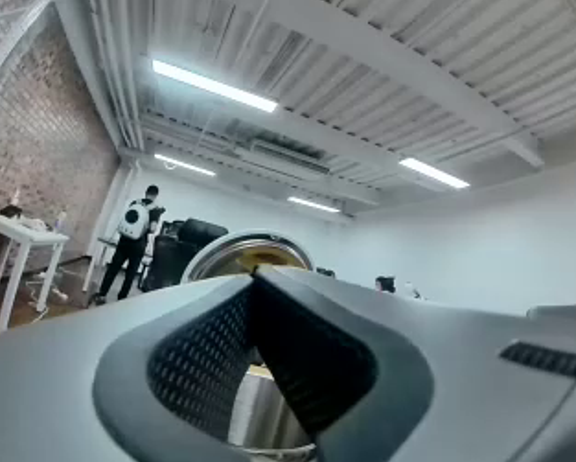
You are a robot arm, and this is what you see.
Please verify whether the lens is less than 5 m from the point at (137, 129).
Yes
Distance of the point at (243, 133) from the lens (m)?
3.89
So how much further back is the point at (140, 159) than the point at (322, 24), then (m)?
2.55
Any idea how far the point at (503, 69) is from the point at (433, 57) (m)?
0.69
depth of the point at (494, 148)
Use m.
3.09
